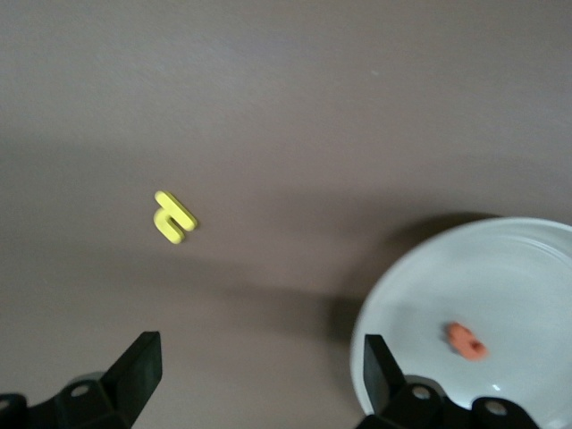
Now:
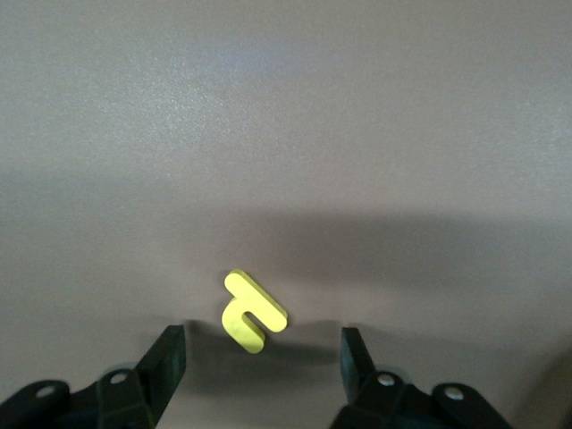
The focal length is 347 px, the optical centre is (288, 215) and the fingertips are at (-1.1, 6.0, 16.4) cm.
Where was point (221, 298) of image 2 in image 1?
[153, 207]
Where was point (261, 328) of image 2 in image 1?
[180, 228]
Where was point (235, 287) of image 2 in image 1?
[162, 201]
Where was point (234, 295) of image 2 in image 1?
[162, 206]
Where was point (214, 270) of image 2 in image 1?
[149, 189]
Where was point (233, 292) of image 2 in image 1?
[161, 204]
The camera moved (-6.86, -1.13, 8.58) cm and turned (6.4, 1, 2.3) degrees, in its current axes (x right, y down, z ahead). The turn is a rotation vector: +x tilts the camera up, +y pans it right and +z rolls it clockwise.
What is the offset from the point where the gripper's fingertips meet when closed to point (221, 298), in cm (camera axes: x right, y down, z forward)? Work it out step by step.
Same point in image 1: (153, 207)
Lens distortion: small
Without the rotation = (153, 207) rotated by (-6.4, -1, -2.3) degrees = (146, 252)
Disparity in x = 146 - 221 = -75 px
Pixels from centre = 146 - 288 = -142 px
Depth = (focal length × move right - pixels from centre × move ahead) / disparity = (347 × (-6.86) - (-142) × 8.58) / (-75) = (-2380.42 - (-1218.36)) / (-75) = -1162.06 / (-75) = 15.5 cm
Right of the camera = (x - centre x) × depth / focal length = (221 - 288) × 15.5 / 347 = -3.0 cm
Down from the camera = (y - centre y) × depth / focal length = (298 - 215) × 15.5 / 347 = 3.7 cm
From the fingertips = (right, down, depth) - fingertips = (-3.0, 3.7, 15.5) - (-1.1, 6.0, 16.4) = (-1.9, -2.3, -0.9) cm
Between the fingers? no
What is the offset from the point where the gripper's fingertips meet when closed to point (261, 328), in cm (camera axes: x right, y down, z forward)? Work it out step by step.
Same point in image 1: (180, 228)
Lens distortion: small
Without the rotation = (180, 228) rotated by (-6.4, -1, -2.3) degrees = (173, 272)
Disparity in x = 173 - 261 = -88 px
Pixels from centre = 173 - 288 = -115 px
Depth = (focal length × move right - pixels from centre × move ahead) / disparity = (347 × (-6.86) - (-115) × 8.58) / (-88) = (-2380.42 - (-986.7)) / (-88) = -1393.72 / (-88) = 15.8 cm
Right of the camera = (x - centre x) × depth / focal length = (261 - 288) × 15.8 / 347 = -1.2 cm
Down from the camera = (y - centre y) × depth / focal length = (328 - 215) × 15.8 / 347 = 5.1 cm
From the fingertips = (right, down, depth) - fingertips = (-1.2, 5.1, 15.8) - (-1.1, 6.0, 16.4) = (-0.1, -0.9, -0.6) cm
Between the fingers? yes
